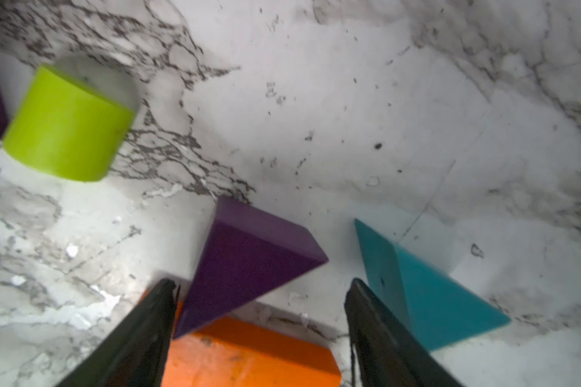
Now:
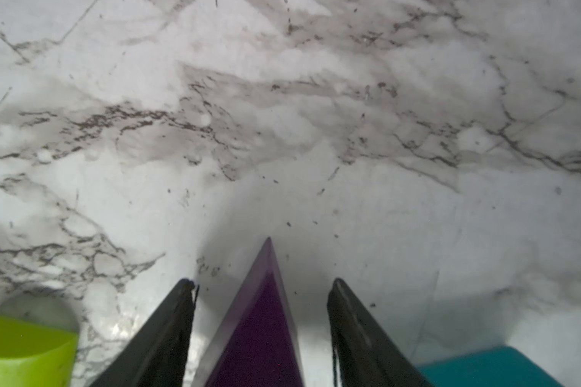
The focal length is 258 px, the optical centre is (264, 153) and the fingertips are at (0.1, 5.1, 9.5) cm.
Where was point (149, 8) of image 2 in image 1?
out of view
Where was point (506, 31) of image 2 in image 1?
out of view
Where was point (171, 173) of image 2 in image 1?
out of view
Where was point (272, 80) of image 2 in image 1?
out of view
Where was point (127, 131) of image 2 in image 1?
out of view
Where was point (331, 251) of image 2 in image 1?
[381, 116]
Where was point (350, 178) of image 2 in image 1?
[415, 60]
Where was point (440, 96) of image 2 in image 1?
[502, 20]
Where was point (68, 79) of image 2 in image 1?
out of view
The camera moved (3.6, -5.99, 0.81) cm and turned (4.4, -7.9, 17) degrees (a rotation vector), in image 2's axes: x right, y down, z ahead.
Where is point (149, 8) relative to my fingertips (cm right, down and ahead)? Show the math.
In image 1: out of view, so can't triangulate
Depth ≈ 10.3 cm
Right of the camera ≈ -4.6 cm
Down from the camera ≈ -5.4 cm
Offset = (right, down, depth) - fingertips = (-4.6, -5.4, 10.3) - (0.1, 5.1, 9.5) = (-4.7, -10.5, 0.8) cm
Between the fingers? no
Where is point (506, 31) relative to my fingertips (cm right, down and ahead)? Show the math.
In image 1: out of view, so can't triangulate
Depth ≈ 10.1 cm
Right of the camera ≈ 9.5 cm
Down from the camera ≈ -4.5 cm
Offset = (right, down, depth) - fingertips = (9.5, -4.5, 10.1) - (0.1, 5.1, 9.5) = (9.4, -9.6, 0.6) cm
Between the fingers? no
